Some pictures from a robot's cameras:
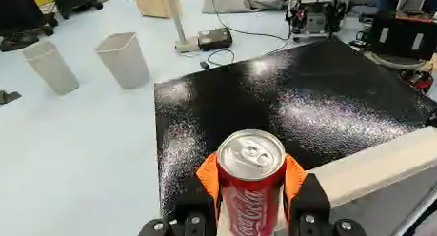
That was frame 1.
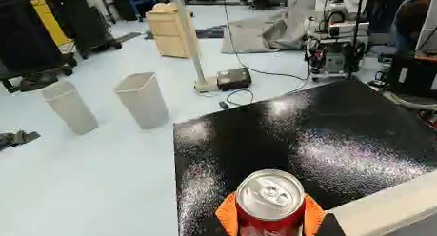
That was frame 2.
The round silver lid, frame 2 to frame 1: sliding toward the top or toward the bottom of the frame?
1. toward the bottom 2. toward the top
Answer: 2
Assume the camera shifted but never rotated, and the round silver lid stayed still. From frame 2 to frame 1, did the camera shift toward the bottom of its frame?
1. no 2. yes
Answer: 2
